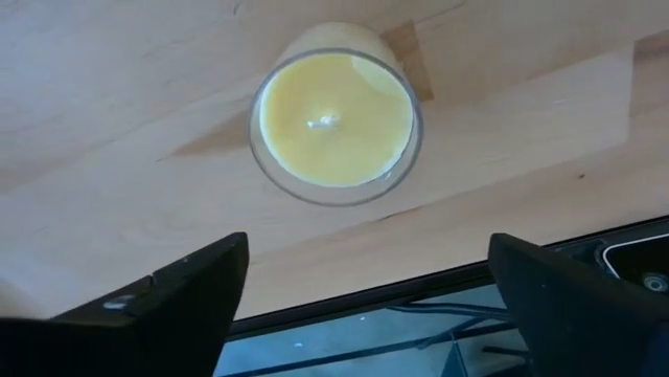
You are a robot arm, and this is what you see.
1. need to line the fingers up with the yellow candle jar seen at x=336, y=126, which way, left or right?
Left.
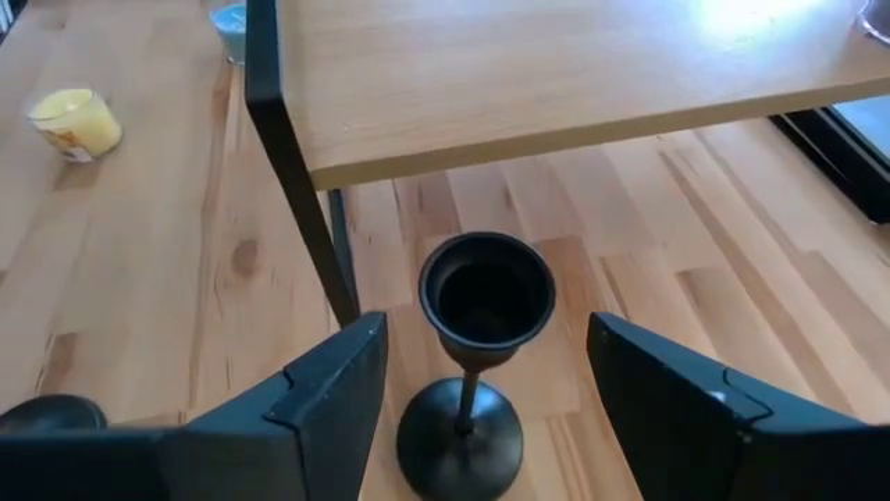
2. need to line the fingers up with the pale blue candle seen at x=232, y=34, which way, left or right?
Left.
